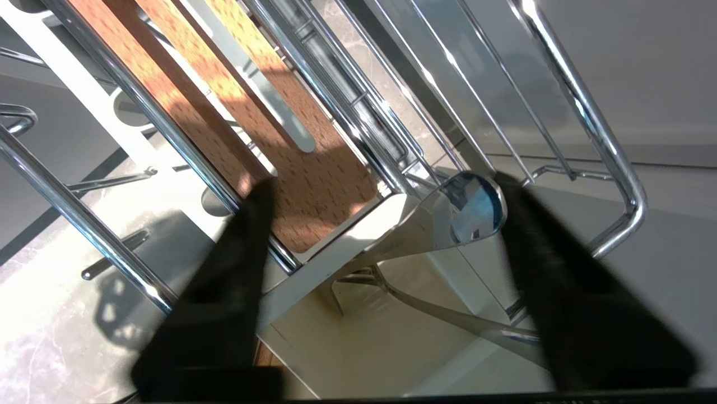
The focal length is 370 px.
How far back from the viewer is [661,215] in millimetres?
220

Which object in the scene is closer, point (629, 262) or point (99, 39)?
point (99, 39)

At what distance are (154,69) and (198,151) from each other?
33 millimetres

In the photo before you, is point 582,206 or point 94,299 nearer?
point 582,206

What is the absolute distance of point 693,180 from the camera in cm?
23.5

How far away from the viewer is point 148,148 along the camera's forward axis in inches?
7.75

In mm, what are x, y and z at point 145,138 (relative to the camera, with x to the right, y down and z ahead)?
(-115, -37, 196)

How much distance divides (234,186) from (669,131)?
0.292m

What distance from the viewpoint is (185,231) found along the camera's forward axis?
0.695m

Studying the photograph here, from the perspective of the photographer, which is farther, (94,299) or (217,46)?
(94,299)

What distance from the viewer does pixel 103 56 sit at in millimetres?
129

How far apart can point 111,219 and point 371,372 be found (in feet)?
2.241

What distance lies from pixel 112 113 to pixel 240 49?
0.332 feet

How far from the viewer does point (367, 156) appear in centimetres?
13.8

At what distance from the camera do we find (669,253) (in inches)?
7.59

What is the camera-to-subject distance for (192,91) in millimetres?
131

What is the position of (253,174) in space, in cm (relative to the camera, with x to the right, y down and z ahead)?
(-3.8, -1.2, 13.4)
